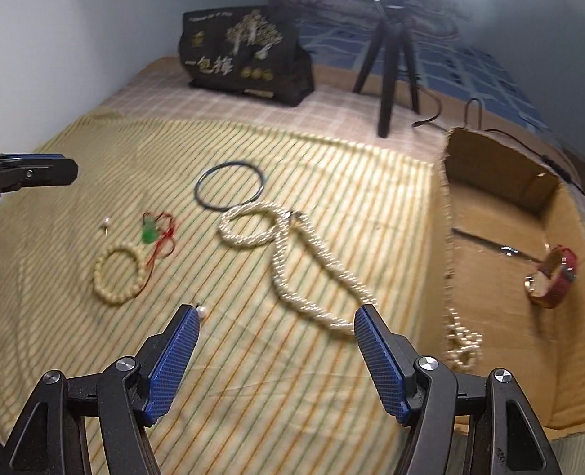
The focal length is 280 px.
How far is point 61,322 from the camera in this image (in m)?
0.176

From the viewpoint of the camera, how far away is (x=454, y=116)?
0.371 metres

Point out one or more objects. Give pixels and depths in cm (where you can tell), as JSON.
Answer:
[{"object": "red watch", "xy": [555, 281]}, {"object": "cardboard box", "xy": [507, 297], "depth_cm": 18.2}, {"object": "pearl necklace", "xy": [310, 270]}]

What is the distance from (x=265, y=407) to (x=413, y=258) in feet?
0.521

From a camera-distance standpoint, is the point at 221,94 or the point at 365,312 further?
the point at 221,94

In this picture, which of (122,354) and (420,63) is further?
(420,63)

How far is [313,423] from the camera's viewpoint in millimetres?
145

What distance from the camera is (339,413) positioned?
0.484 feet

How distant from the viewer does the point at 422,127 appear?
34.1cm

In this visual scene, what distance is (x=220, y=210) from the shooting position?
0.247 metres

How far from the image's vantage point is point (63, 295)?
192 mm

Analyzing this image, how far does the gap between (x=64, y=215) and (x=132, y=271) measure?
148mm

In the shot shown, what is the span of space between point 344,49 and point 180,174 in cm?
58.7

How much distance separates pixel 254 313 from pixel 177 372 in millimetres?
106

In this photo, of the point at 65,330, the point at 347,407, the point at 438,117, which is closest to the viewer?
the point at 347,407

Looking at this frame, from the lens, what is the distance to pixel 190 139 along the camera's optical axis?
0.316 metres

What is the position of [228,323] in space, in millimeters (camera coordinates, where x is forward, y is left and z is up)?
(184, 45, -60)

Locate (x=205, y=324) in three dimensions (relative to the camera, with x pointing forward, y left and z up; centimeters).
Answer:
(18.3, 6.1, -6.2)
